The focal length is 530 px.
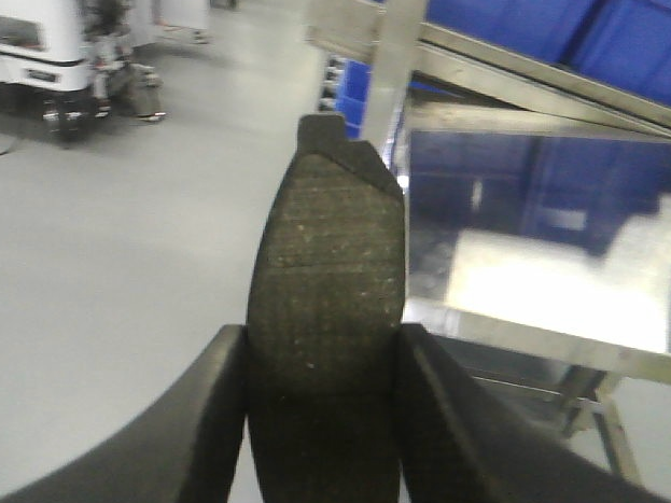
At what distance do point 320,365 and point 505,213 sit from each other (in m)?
0.564

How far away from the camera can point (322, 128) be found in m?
0.124

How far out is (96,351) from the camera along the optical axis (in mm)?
1361

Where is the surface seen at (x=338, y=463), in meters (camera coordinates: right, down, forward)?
(0.001, 0.045, 0.115)

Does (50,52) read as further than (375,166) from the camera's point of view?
Yes

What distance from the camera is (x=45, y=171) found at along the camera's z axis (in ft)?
6.276

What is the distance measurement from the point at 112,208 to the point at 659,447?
1778 mm

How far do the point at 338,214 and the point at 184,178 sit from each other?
2013mm

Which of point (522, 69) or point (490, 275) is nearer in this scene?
point (490, 275)

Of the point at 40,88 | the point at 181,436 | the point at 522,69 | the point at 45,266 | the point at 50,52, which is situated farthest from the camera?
the point at 40,88

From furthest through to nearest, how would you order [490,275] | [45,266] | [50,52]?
[50,52] → [45,266] → [490,275]

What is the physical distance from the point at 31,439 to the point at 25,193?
97.1 centimetres

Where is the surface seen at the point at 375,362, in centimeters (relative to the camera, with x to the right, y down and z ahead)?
(0.8, 2.3, 11.2)

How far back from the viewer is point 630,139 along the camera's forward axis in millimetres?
857

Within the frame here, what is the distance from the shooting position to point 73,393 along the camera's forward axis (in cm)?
126.3

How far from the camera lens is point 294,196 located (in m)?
0.115

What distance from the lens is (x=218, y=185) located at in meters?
2.019

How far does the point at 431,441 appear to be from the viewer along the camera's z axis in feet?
0.288

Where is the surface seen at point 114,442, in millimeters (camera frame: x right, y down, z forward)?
(-30, 26, 74)

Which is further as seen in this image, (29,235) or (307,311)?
(29,235)

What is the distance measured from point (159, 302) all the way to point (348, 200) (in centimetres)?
150.3

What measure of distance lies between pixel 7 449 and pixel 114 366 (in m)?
0.280

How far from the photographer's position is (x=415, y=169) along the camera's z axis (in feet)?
2.266
